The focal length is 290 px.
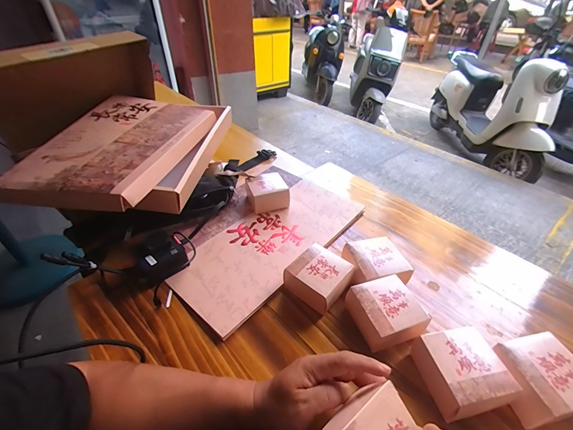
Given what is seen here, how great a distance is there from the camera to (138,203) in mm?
506

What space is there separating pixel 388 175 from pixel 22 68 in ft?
7.57

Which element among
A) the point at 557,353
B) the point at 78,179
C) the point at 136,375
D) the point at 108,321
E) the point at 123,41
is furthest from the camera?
the point at 123,41

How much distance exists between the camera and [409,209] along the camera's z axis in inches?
27.72

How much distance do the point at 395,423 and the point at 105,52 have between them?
817 mm

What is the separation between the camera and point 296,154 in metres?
2.68

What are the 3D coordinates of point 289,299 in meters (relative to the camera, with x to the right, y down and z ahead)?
(0.006, 0.147, 0.497)

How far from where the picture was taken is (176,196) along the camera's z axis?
0.54 meters

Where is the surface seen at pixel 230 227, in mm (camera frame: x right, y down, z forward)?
(-124, 27, 632)

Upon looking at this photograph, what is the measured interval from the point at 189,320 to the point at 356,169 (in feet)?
7.09

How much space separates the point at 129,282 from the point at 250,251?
0.22m

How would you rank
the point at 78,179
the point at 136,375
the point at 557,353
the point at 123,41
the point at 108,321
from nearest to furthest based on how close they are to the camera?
the point at 136,375, the point at 557,353, the point at 108,321, the point at 78,179, the point at 123,41

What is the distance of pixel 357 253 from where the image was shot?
504 mm

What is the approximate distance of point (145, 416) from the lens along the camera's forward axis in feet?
1.01

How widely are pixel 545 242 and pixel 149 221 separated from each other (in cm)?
224.1

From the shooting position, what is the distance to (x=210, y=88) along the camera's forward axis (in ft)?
8.34

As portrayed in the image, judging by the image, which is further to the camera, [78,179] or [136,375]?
[78,179]

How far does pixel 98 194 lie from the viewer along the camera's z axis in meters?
0.49

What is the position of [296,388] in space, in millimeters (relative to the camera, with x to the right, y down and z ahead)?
(11, 180, 295)

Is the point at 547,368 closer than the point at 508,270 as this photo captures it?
Yes

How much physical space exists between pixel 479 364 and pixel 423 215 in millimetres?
385

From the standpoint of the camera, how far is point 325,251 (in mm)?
508

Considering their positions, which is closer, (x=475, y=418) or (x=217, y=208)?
(x=475, y=418)
